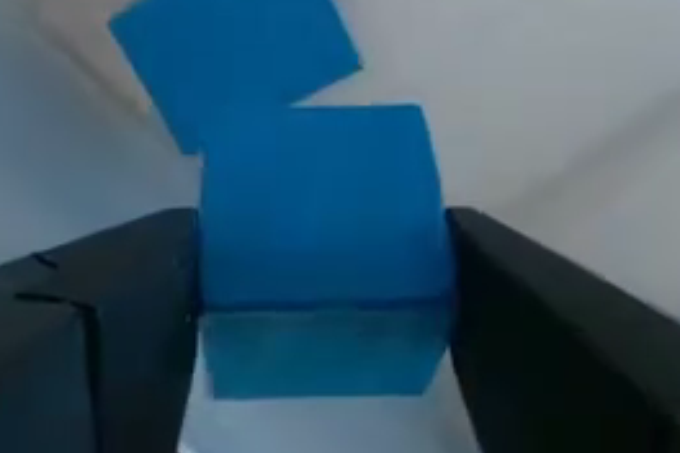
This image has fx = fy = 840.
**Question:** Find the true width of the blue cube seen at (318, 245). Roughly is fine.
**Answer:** About 3cm

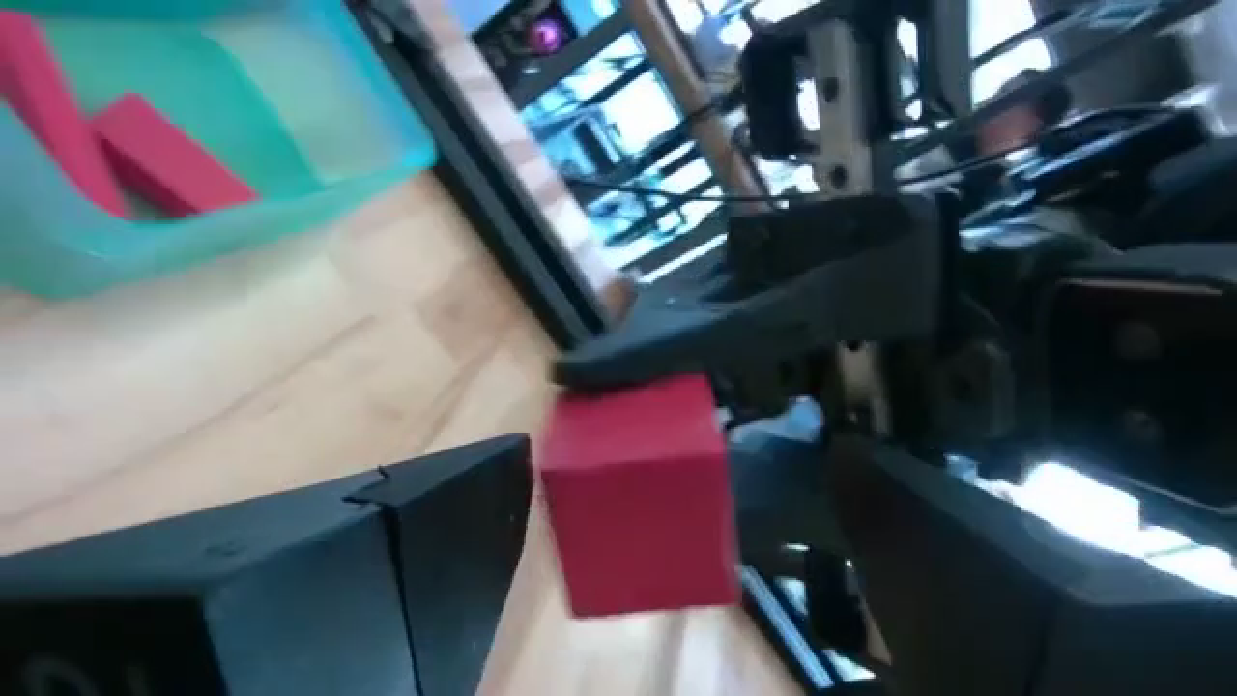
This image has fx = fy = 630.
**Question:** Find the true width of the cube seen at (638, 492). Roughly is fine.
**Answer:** About 3cm

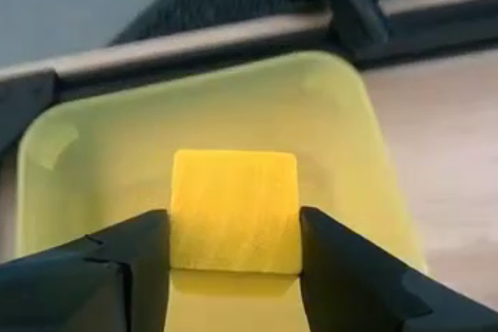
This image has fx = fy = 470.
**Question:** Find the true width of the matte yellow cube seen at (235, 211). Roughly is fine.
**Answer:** About 3cm

